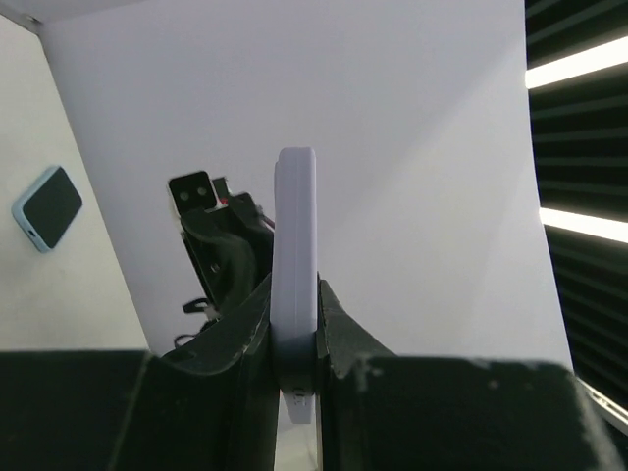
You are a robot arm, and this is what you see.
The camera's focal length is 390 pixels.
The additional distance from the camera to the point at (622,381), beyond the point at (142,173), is 1542 millimeters.
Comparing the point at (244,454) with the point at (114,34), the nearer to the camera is the point at (244,454).
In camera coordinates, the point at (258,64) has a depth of 745 millimeters.
